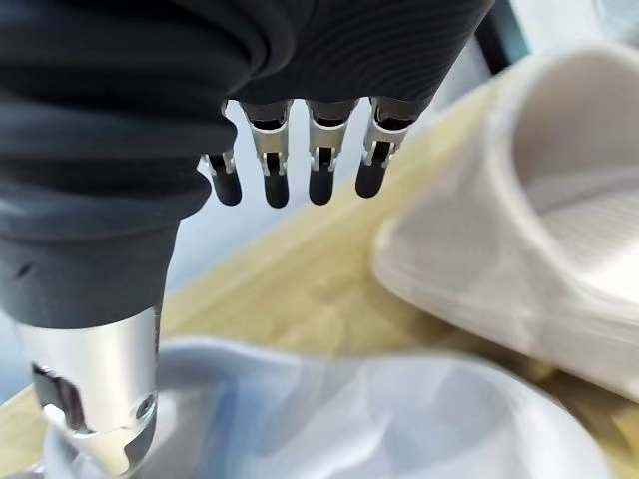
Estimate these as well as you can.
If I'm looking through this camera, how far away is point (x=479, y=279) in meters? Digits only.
0.194
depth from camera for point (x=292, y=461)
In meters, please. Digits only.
0.195
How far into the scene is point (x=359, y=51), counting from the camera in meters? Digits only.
0.066
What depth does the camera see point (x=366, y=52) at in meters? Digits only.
0.067
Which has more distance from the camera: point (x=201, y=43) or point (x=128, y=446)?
point (x=128, y=446)
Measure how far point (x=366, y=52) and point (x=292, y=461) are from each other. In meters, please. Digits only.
0.215
